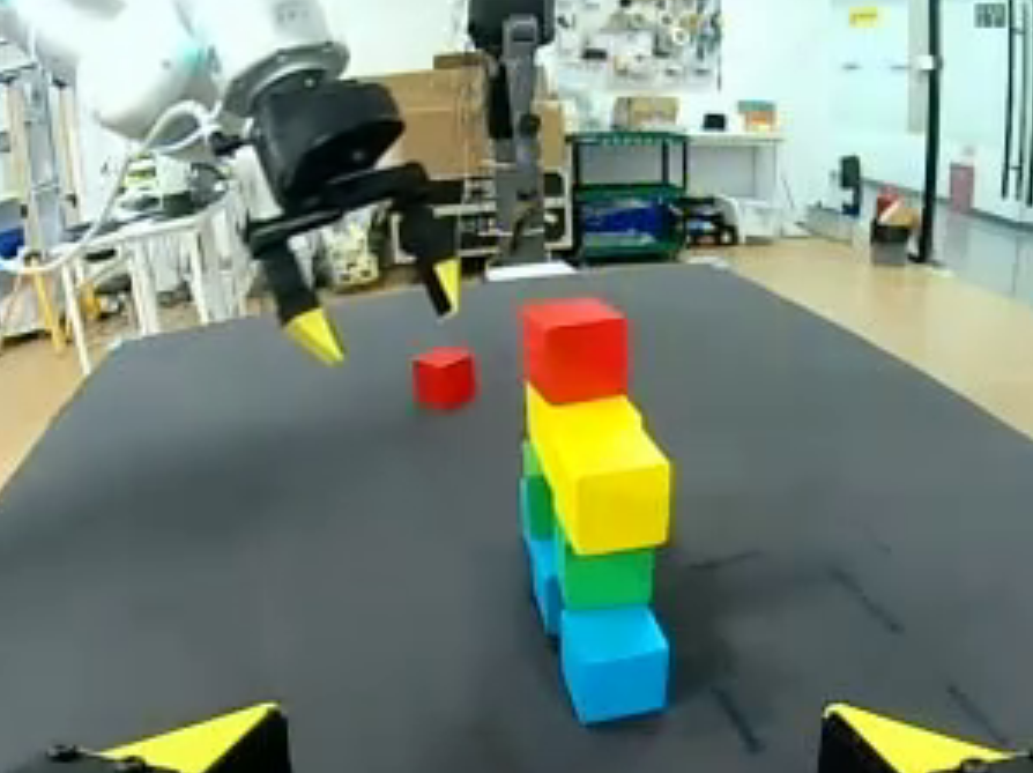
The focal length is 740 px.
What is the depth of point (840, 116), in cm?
454.9
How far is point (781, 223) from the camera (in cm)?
462.7
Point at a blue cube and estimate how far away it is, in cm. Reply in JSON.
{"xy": [615, 649], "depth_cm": 23.3}
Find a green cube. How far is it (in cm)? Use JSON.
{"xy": [594, 580], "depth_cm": 24.3}
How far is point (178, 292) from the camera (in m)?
3.503
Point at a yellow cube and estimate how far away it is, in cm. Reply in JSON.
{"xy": [608, 476], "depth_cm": 21.9}
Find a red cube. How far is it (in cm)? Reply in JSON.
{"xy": [570, 337], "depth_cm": 24.9}
